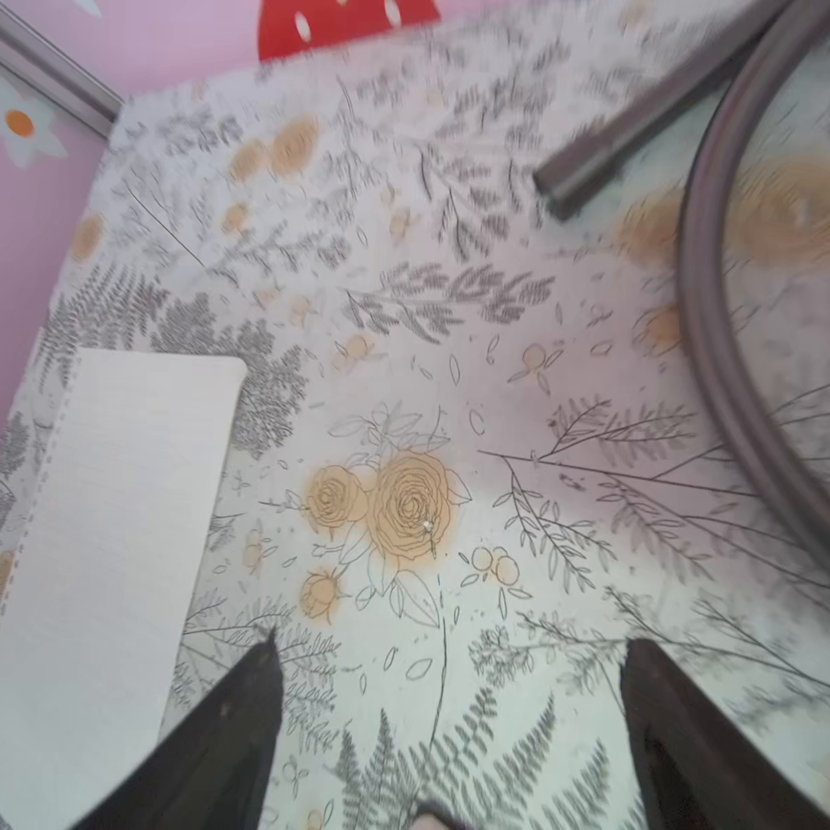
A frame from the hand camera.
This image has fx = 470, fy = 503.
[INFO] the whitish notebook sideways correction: left by 201 millimeters
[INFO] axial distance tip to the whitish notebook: 118 millimeters
